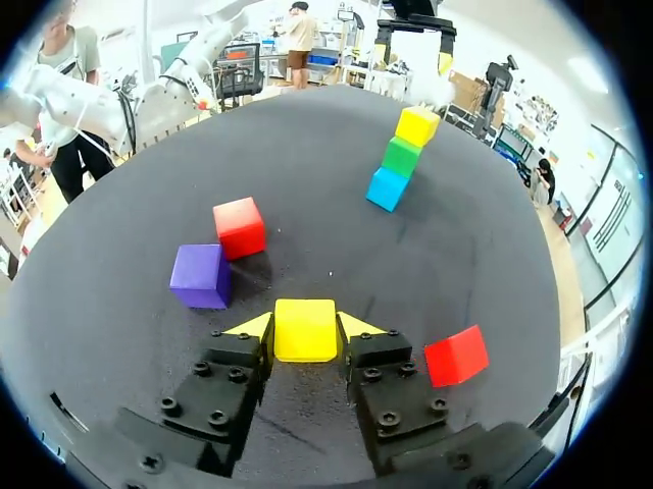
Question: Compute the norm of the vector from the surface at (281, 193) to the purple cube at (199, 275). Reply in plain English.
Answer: ~12.0 cm

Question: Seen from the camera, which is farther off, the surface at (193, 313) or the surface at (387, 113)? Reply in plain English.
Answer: The surface at (387, 113) is the more distant one.

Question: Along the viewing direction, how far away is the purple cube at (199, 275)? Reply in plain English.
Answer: 10.7 cm.

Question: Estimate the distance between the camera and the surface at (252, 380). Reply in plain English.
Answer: Roughly 5.7 cm.

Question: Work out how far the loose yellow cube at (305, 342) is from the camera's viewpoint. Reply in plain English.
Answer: It's 9.1 cm away.

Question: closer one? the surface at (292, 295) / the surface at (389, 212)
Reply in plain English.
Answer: The surface at (292, 295) is closest.

